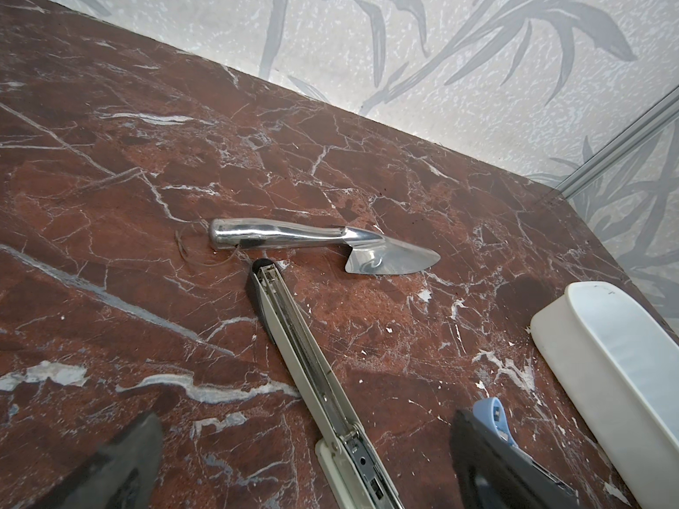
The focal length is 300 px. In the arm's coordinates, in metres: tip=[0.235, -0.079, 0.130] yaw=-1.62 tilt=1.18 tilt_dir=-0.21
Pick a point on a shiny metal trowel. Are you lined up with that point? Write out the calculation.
Shiny metal trowel: at (382, 255)
Where the gripper would land if it went straight down: (228, 474)
Offset right in the image: about 0.138 m
Offset up in the image: about 0.191 m
Image right, in the arm's axes = (cos(yaw), sin(yaw)) = (cos(-1.62), sin(-1.62)) = (-0.049, -0.999)
Image up, in the arm's axes = (-sin(yaw), cos(yaw)) = (0.999, -0.049)
Move = offset right * image right + offset up * image up = 0.138 * (-0.049, -0.999) + 0.191 * (0.999, -0.049) = (0.184, -0.147) m
Target = tip + move = (0.235, -0.079) + (0.184, -0.147) = (0.419, -0.226) m
Distance to move = sqrt(0.184^2 + (-0.147)^2) = 0.236 m
Lined up (within 0.02 m)? 0.236 >= 0.02, so no
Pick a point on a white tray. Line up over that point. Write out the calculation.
White tray: at (624, 384)
Where the gripper would land if it went straight down: (228, 474)
Offset right in the image: about 0.364 m
Offset up in the image: about 0.070 m
Image right, in the arm's axes = (cos(yaw), sin(yaw)) = (cos(-1.62), sin(-1.62)) = (-0.049, -0.999)
Image up, in the arm's axes = (-sin(yaw), cos(yaw)) = (0.999, -0.049)
Move = offset right * image right + offset up * image up = 0.364 * (-0.049, -0.999) + 0.070 * (0.999, -0.049) = (0.052, -0.367) m
Target = tip + move = (0.235, -0.079) + (0.052, -0.367) = (0.287, -0.446) m
Distance to move = sqrt(0.052^2 + (-0.367)^2) = 0.371 m
Already lined up (within 0.02 m)? 0.371 >= 0.02, so no
